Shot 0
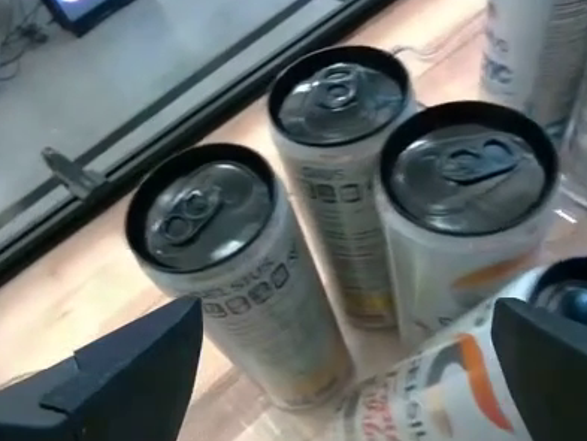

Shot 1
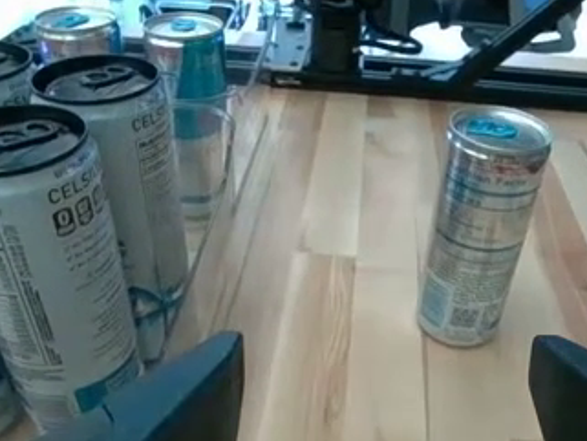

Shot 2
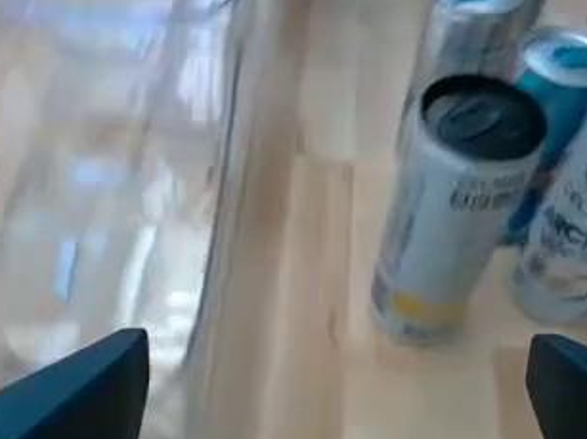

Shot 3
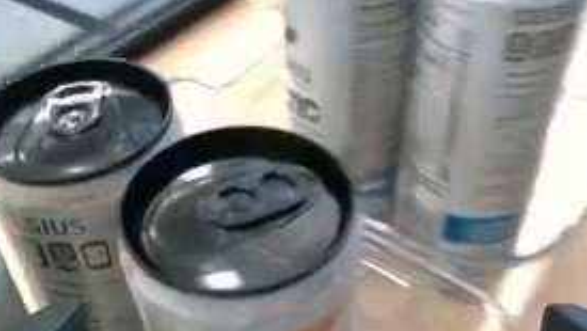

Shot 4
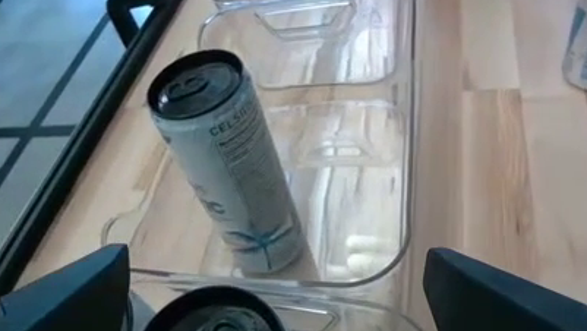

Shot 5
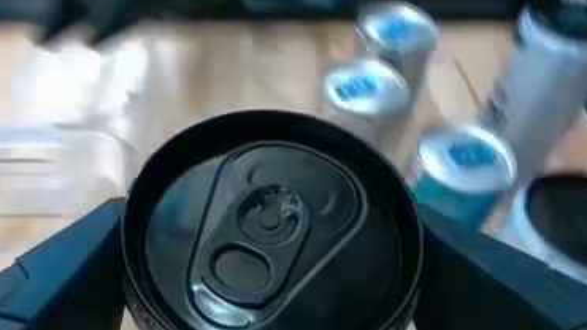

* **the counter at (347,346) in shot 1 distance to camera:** 1 ft.
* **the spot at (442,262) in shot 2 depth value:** 1 ft.
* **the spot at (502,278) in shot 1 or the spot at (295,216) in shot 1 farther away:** The spot at (295,216) in shot 1.
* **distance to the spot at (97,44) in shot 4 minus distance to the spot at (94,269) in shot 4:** 8 ft.
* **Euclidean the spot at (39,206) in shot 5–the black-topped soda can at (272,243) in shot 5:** 1 ft.
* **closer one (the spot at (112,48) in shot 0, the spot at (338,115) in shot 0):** The spot at (338,115) in shot 0.
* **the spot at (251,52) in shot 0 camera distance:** 7 ft.
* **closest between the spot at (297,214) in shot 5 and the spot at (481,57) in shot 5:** The spot at (297,214) in shot 5.
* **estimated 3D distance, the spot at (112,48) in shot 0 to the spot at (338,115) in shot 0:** 8 ft.
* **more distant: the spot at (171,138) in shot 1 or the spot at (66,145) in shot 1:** The spot at (171,138) in shot 1.
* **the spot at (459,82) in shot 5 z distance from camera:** 2 ft.
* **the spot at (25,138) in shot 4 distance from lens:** 7 ft.
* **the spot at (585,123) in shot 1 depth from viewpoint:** 2 ft.
